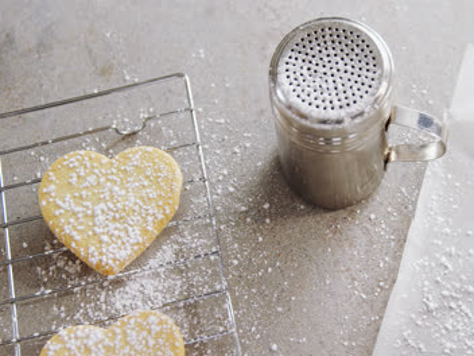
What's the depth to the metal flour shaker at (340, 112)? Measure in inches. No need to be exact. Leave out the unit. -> 20
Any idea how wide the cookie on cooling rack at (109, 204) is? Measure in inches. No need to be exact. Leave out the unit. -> 3
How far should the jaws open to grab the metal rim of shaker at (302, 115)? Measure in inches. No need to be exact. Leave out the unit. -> 3
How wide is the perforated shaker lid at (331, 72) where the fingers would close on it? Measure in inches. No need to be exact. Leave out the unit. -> 3
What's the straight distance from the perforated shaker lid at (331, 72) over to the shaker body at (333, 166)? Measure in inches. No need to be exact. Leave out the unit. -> 2
